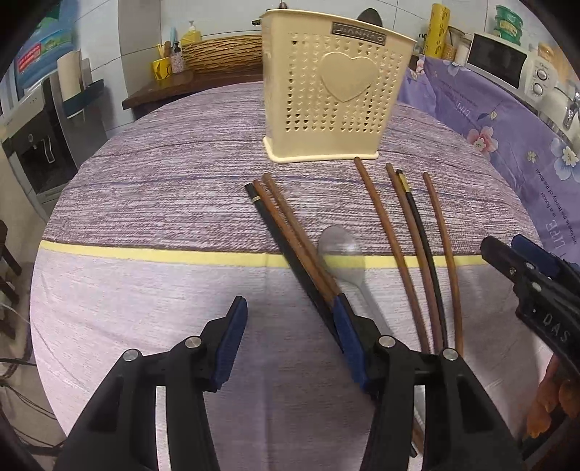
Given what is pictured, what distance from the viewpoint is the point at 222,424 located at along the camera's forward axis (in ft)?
0.282

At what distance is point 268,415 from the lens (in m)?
0.092

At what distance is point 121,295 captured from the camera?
124 millimetres

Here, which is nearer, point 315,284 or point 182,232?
point 315,284

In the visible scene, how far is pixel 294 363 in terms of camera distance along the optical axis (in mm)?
112

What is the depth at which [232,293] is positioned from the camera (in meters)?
0.135

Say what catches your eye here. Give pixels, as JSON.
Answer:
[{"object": "clear spoon", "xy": [343, 254]}]

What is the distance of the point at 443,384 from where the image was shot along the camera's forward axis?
0.163 feet

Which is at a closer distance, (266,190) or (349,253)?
(349,253)

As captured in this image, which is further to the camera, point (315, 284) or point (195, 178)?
point (195, 178)

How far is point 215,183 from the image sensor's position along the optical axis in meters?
0.197

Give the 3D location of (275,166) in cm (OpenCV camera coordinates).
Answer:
(-1.5, -7.8, 21.7)

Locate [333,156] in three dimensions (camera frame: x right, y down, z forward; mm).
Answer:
(47, -96, 229)

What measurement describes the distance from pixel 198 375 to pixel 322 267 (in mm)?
103

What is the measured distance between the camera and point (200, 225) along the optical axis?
166 millimetres

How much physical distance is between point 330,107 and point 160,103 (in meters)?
0.734

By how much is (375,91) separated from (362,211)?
4.88 inches

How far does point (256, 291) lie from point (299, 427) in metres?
0.088
